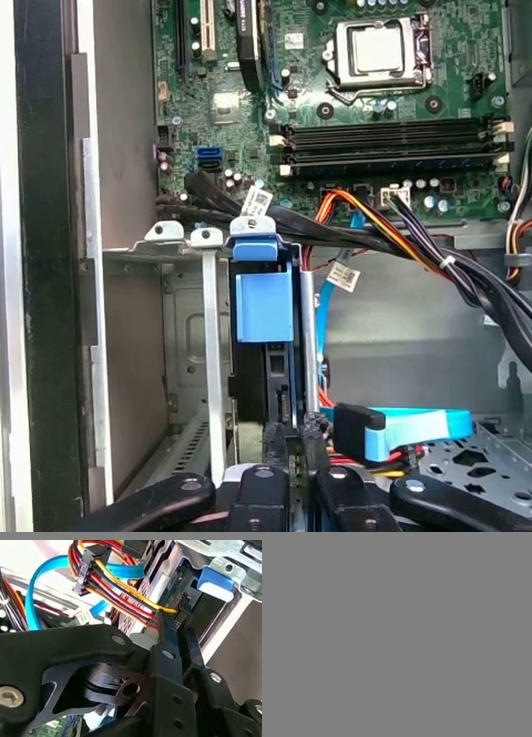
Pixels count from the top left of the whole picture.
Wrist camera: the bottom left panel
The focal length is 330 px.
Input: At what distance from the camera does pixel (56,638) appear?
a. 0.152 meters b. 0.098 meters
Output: b
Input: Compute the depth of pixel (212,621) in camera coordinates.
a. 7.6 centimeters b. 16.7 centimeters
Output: b
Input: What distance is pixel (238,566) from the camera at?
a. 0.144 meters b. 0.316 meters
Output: a
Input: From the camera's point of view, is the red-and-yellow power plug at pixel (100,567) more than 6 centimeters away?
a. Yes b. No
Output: a
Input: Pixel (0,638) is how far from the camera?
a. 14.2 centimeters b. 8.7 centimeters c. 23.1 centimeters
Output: b
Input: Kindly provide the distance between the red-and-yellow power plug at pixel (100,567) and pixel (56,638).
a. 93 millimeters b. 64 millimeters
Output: b
